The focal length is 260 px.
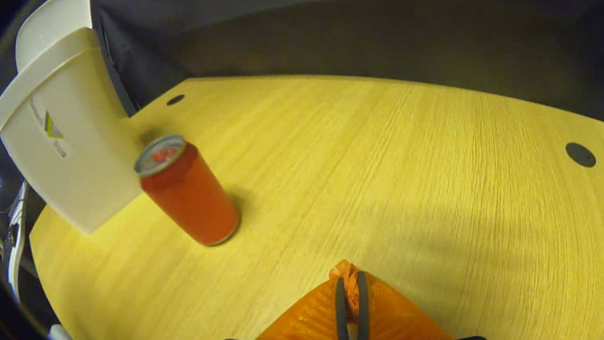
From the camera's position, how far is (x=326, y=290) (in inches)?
5.00

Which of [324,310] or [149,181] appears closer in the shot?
[324,310]

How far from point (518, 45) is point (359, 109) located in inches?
10.81

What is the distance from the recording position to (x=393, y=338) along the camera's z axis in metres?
0.075

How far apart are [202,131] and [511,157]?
462 mm

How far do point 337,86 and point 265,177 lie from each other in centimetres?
24.8

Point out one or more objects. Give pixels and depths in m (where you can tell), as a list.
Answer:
- crumpled paper (344, 269): 0.155 m
- pop can (188, 202): 0.192 m
- white garbage bin (67, 146)
- desk (415, 179): 0.239 m

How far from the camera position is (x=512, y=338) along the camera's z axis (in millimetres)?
96

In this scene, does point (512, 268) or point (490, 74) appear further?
point (490, 74)

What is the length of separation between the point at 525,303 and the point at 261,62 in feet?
2.007

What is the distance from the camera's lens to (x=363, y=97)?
38.4 cm

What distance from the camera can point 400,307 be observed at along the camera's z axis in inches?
3.92

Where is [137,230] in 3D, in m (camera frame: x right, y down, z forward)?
(-0.221, 0.085, 0.277)

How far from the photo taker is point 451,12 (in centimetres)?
24.6

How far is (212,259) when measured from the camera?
22.5cm

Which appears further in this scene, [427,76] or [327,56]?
[327,56]

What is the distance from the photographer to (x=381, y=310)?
0.325 feet

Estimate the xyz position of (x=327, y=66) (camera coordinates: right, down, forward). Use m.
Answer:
(0.040, -0.224, 0.451)
